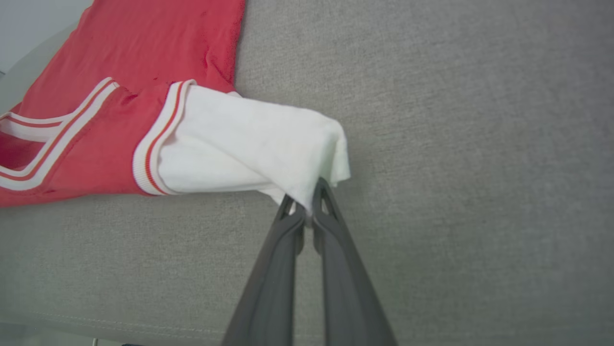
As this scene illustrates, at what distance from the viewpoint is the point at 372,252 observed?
0.426 ft

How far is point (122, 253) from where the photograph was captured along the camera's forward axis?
0.179m

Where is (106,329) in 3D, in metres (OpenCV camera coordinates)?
(-0.152, 0.122, 0.169)

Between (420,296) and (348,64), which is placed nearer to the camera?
(420,296)

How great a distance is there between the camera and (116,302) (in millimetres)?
171

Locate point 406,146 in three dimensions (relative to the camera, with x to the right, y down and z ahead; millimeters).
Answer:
(59, -14, 137)

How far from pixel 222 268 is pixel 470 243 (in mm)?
145

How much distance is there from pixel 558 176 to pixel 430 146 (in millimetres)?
62

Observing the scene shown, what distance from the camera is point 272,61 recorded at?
0.591 ft

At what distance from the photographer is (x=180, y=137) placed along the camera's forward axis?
152mm

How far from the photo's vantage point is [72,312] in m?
0.182

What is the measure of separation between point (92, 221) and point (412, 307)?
0.252 metres

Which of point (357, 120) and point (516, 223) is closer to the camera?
point (516, 223)

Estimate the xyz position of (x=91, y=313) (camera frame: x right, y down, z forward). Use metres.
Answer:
(-0.170, 0.114, 0.176)

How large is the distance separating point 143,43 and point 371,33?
22.7 centimetres

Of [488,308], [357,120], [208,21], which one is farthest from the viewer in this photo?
[208,21]

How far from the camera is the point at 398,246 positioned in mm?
127

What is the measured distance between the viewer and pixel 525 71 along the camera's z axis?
0.424ft

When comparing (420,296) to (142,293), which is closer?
(420,296)

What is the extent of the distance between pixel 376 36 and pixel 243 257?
0.573 feet

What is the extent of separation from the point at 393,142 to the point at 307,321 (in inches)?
4.56

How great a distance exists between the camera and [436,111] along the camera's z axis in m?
0.138

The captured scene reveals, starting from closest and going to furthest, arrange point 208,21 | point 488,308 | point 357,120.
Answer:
point 488,308 < point 357,120 < point 208,21
